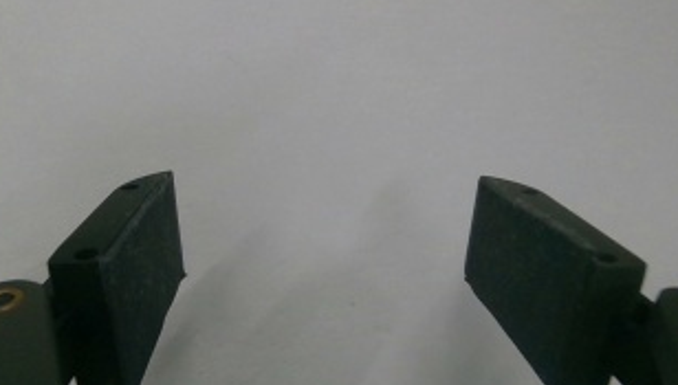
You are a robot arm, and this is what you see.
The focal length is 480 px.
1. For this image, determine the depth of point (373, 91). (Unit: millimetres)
160 mm
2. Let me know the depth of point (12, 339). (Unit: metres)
0.057 m
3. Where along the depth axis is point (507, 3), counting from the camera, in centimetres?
19.1 cm
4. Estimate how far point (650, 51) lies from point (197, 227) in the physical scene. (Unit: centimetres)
17.1 cm
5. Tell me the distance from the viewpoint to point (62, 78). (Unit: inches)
5.8 in
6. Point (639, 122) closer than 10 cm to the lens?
Nope
